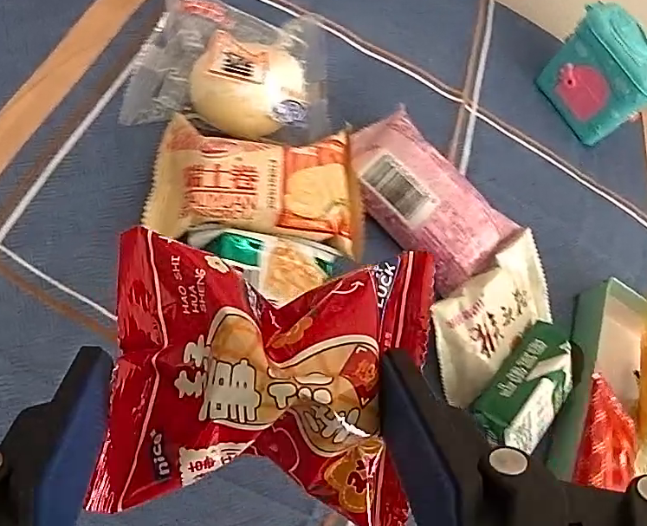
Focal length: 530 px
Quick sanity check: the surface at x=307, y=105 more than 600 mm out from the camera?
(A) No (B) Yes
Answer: A
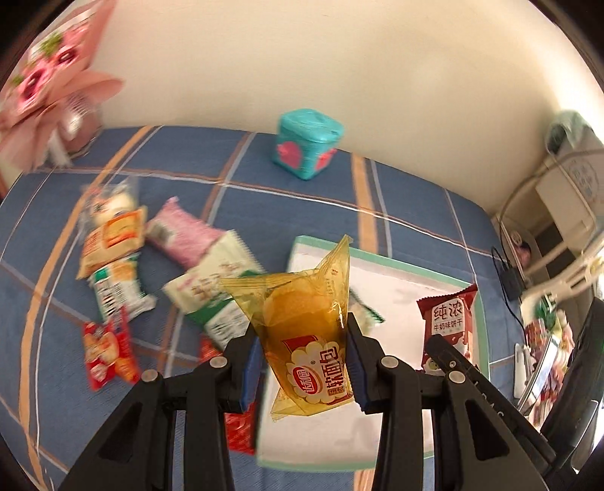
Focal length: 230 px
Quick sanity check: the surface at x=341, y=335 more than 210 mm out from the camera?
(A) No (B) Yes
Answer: A
